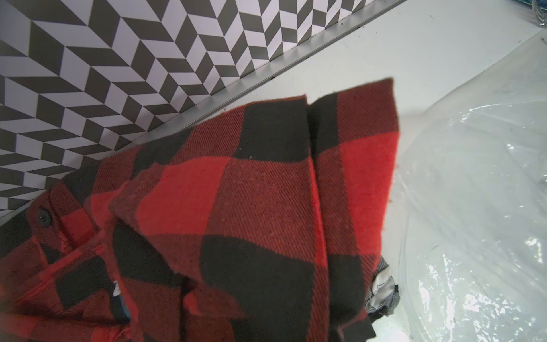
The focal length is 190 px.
(1) Tell me whether the surface at [77, 83] is closer to the camera than the surface at [213, 70]. (Y/N)
Solution: Y.
(2) Which object has the greater depth, the surface at [76, 222] or the surface at [273, 83]?
Solution: The surface at [273, 83].
(3) Based on this photo, what's the distance between the surface at [302, 75] and the surface at [76, 222]? I need it in centimeters.
Solution: 31.8 centimetres.
(4) Need depth of the surface at [477, 137] from the camera. I need it in centimeters.
Solution: 25.1 centimetres.
(5) Distance from camera to the surface at [302, 75]: does it exceed 50 centimetres? (Y/N)
Solution: N.
(6) Depth reading at the surface at [70, 12]? I need it in centimeters.
Solution: 13.8 centimetres.
(7) Estimate, in the real 3D scene, the distance from the surface at [273, 83] to the surface at [477, 137]. I need it in centimeters.
Solution: 28.1 centimetres.
